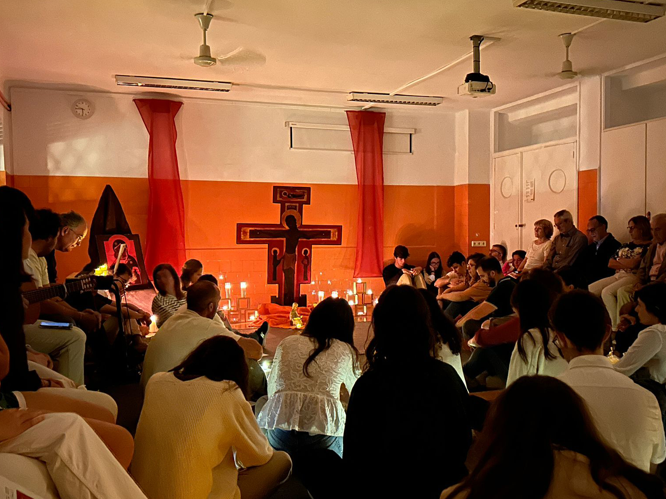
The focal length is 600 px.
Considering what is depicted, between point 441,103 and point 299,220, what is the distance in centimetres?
261

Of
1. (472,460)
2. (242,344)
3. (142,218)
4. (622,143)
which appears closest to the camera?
(472,460)

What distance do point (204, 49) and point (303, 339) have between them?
324 centimetres

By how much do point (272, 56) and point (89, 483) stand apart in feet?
17.1

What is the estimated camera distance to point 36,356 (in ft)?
9.90

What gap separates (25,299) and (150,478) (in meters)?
1.74

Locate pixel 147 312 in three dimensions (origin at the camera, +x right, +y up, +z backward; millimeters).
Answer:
(-2006, -686, -6527)

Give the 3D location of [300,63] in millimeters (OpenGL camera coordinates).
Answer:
(-348, 1985, -6476)

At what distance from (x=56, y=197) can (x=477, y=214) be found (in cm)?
586

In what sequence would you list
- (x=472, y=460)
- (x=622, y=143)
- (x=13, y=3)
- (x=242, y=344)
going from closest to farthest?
(x=472, y=460) < (x=242, y=344) < (x=13, y=3) < (x=622, y=143)

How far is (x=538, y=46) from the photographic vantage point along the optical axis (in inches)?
229

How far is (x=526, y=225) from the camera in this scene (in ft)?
27.4

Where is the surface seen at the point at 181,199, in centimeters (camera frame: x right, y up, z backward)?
(-202, 66, -805)

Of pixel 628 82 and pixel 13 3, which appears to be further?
pixel 628 82

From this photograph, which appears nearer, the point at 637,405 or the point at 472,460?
the point at 472,460

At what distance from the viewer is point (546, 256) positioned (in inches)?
272

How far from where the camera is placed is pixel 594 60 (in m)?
6.38

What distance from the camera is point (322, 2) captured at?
4.69m

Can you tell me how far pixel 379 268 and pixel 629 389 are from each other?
6.85 meters

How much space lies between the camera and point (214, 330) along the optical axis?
11.1 feet

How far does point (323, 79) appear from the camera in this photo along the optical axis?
7135 mm

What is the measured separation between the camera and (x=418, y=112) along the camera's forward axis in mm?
9062

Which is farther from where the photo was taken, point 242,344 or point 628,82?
point 628,82
